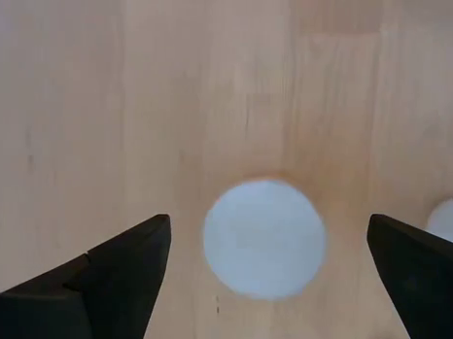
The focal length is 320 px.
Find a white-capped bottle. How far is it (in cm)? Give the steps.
Position in the image: (264, 238)
Edges: (203, 239), (326, 239)
Apparent size = 326 − 203 = 123 px
Physical size ≈ 4.6 cm
Distance = focal length × physical size ÷ apparent size = 320 × 4.6 ÷ 123 = 12.0 cm
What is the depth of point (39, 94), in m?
0.197
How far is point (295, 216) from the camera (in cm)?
11.4
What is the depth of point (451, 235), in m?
0.149
